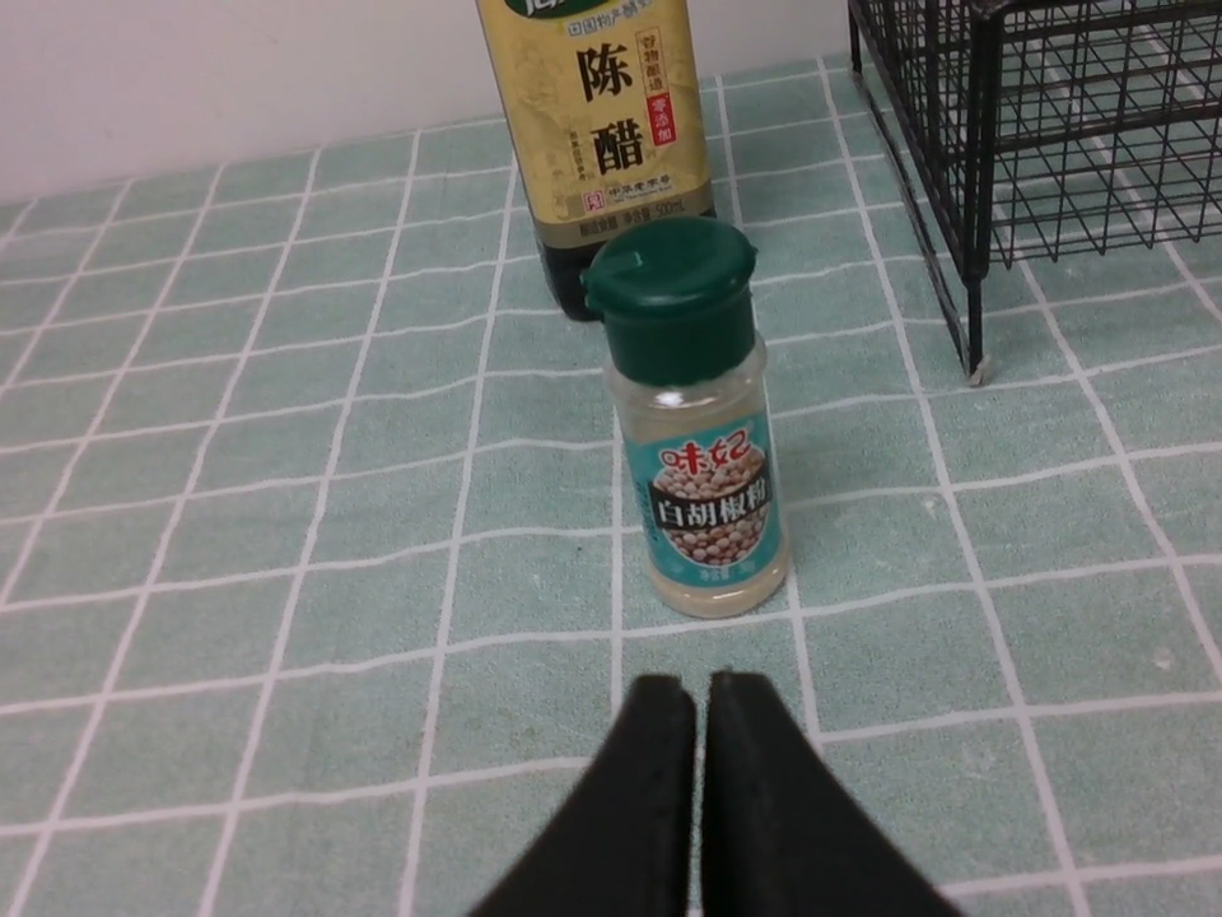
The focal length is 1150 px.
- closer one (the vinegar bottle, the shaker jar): shaker jar
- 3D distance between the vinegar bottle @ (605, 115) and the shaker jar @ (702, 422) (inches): 6
